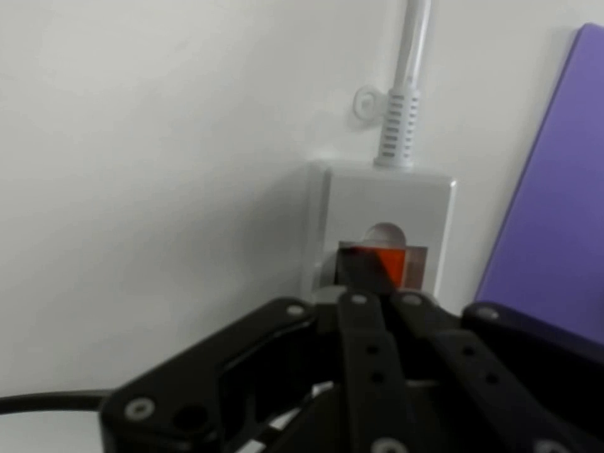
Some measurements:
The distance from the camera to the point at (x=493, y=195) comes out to 208 millimeters.
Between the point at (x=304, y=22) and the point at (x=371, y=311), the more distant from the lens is the point at (x=304, y=22).
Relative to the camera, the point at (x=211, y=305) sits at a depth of 208 millimeters.
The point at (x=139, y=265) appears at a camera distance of 200 millimeters.
